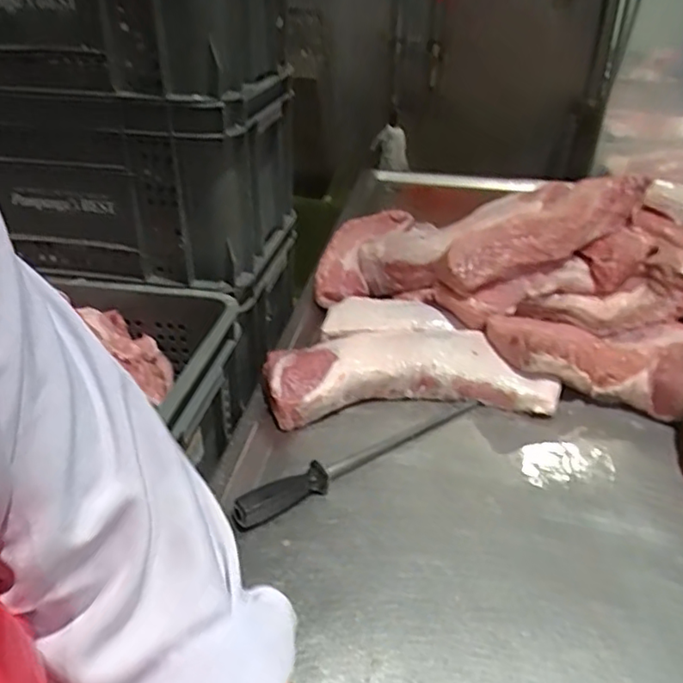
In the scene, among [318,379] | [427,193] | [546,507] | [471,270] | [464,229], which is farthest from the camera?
[427,193]

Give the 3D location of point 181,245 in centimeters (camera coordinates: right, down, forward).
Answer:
(-21.5, -12.9, 81.3)

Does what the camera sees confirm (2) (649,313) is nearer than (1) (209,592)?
No

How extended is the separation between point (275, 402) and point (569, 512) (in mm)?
404

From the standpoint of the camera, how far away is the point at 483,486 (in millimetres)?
781

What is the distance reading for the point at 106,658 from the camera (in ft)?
0.987

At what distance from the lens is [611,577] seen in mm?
668

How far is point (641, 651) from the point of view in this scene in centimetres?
59.6

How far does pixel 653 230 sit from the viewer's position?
1.064 metres

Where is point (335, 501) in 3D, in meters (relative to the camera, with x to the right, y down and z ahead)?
(-0.007, 0.195, 0.741)

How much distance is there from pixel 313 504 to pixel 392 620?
6.70 inches

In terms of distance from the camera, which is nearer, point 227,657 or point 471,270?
point 227,657

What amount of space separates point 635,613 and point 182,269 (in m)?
0.680

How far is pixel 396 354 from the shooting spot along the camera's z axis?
0.920 metres

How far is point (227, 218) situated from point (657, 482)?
2.200 ft

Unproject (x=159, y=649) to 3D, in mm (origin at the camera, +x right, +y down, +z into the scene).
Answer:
(-93, 157, 309)

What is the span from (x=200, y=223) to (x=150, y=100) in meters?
0.156

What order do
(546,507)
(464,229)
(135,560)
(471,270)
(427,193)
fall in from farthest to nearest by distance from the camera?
(427,193) → (464,229) → (471,270) → (546,507) → (135,560)

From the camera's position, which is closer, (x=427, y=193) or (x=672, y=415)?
(x=672, y=415)

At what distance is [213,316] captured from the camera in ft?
2.660

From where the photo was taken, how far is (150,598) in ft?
1.024

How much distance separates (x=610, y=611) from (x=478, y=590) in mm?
136

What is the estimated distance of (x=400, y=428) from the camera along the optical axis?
85.9 cm
